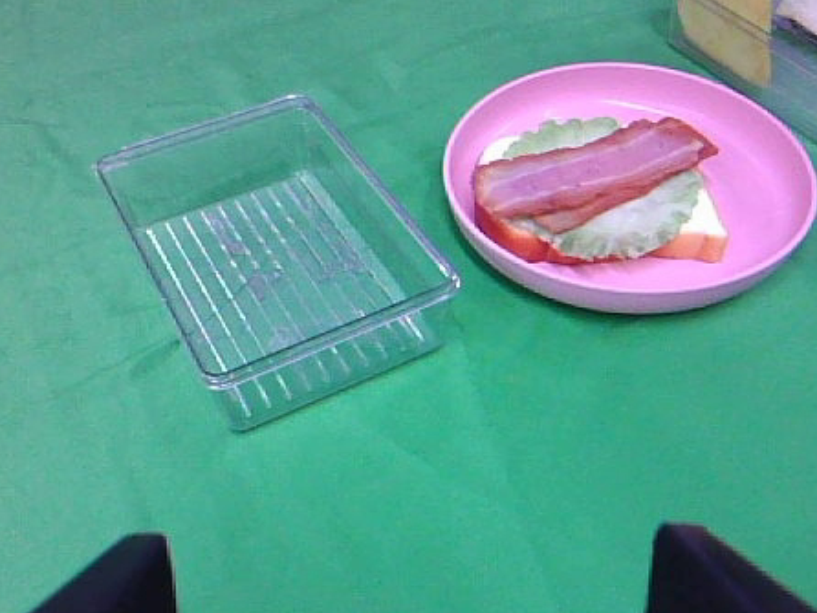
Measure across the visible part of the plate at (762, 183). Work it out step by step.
True span: about 20.7 cm
Opposite edges: (446, 187), (816, 187)
Apparent span = 816 - 446 = 370 px
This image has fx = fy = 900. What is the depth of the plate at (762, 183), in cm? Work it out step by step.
Distance from the camera = focal length * true span / apparent span = 900 * 20.7 / 370 = 50.4 cm
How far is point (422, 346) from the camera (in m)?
0.464
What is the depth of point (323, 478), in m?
0.425
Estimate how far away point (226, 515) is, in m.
0.414
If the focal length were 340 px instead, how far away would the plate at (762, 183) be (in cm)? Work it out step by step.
Distance from the camera = focal length * true span / apparent span = 340 * 20.7 / 370 = 19.0 cm
